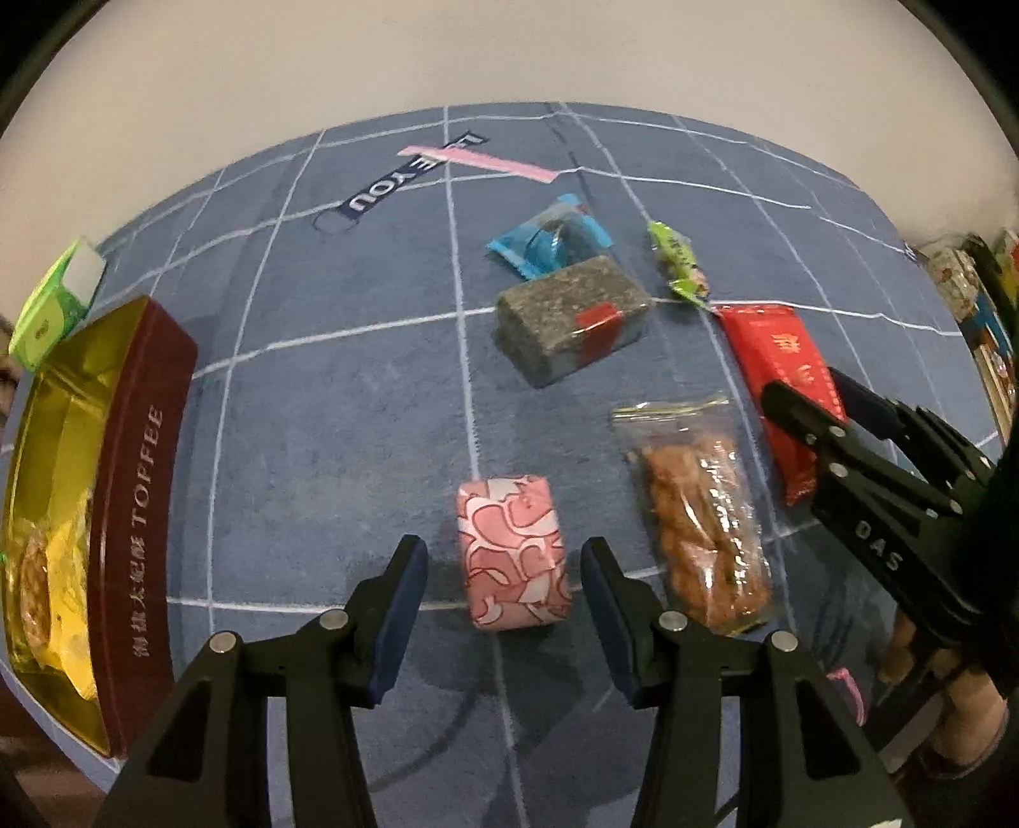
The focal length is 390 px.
> Can you estimate how wide the pink patterned packet actually is?
A) 3.2 centimetres
B) 1.6 centimetres
C) 6.4 centimetres
D) 0.8 centimetres
A
> Find the depth of the blue wrapper.
A) 16.9 centimetres
B) 27.4 centimetres
A
> What's the distance to the green candy from the camera position?
A) 8.8 centimetres
B) 34.2 centimetres
C) 17.4 centimetres
C
